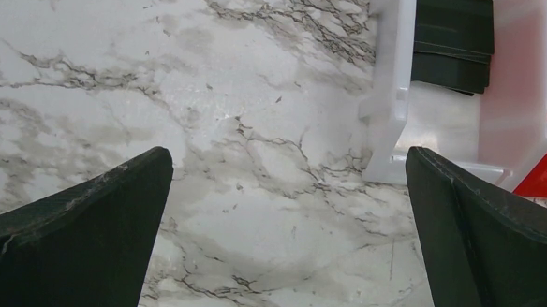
Q: If the gripper moves 7 cm in the direction it points, is it still short of the white bin at (492, 130), or not?
A: yes
Q: Lateral offset direction of the white bin at (492, 130) relative to the TCP: left or right?
A: right
